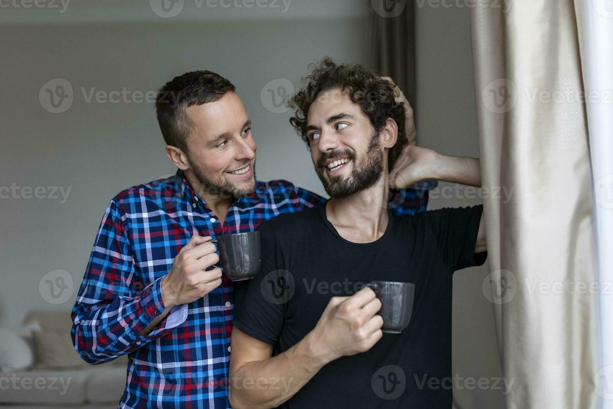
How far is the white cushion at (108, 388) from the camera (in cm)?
373.2
